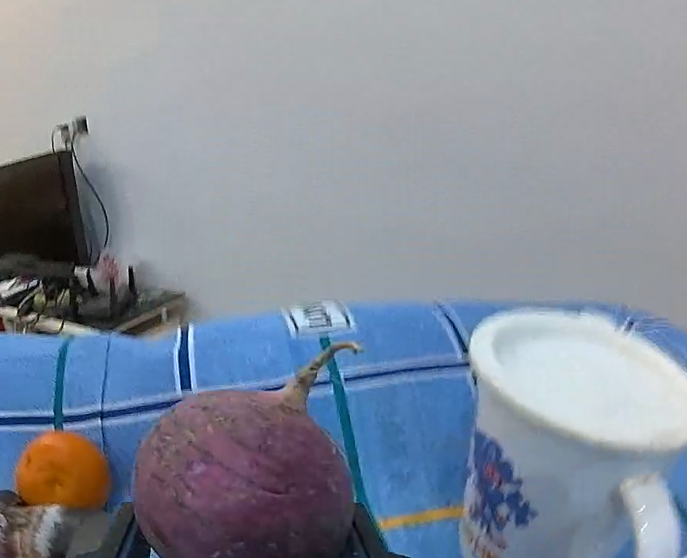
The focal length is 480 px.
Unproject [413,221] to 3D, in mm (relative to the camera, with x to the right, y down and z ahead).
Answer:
(169, -142, 1140)

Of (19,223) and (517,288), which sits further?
(19,223)

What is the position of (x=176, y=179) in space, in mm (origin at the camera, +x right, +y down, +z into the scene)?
(-498, -327, 1408)

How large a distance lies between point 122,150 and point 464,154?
1101mm

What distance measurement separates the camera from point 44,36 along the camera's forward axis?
148.6 cm

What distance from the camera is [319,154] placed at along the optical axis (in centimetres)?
119.5

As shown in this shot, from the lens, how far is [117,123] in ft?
4.751

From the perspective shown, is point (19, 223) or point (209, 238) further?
point (19, 223)

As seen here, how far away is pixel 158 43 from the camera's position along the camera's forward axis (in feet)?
4.251

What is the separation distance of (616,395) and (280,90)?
118.8 cm

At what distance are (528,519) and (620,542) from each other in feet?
0.148

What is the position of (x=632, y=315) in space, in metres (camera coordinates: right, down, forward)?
(0.229, 0.013, 0.328)

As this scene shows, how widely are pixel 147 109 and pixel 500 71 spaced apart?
3.424 feet

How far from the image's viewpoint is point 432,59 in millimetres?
1009

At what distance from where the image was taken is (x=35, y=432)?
8.32 inches

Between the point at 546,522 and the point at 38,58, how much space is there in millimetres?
2144

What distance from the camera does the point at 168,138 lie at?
4.522 feet

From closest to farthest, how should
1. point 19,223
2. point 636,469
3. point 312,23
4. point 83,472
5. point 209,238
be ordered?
point 636,469, point 83,472, point 312,23, point 209,238, point 19,223

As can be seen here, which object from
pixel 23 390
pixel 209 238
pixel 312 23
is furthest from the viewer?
pixel 209 238

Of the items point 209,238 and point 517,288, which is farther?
point 209,238

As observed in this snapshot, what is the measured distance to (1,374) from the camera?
0.226m

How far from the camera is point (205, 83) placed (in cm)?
127.0

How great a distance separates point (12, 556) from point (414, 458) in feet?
0.659
